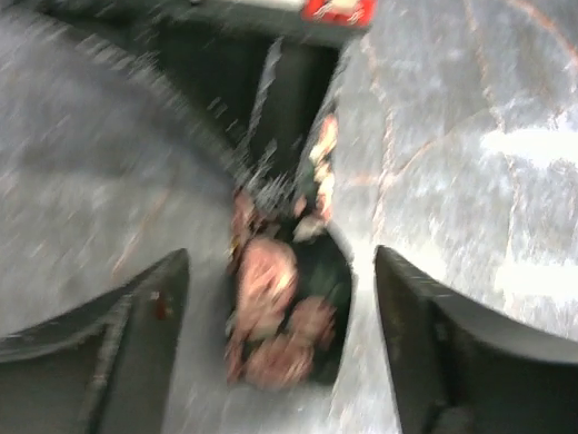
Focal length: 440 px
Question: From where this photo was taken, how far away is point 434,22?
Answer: Roughly 24.6 cm.

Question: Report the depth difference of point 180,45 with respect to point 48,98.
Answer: Depth difference is -5.5 cm.

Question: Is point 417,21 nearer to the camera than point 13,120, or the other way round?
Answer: It looks like point 13,120 is nearer.

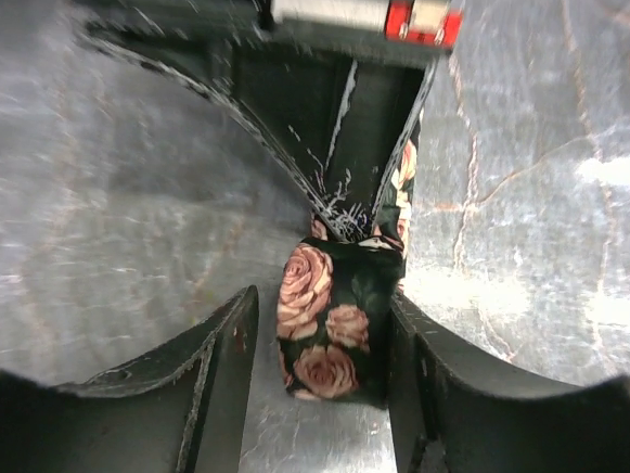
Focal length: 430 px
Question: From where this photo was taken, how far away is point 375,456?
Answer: Roughly 16.9 cm.

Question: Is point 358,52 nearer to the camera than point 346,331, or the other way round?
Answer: It looks like point 358,52 is nearer.

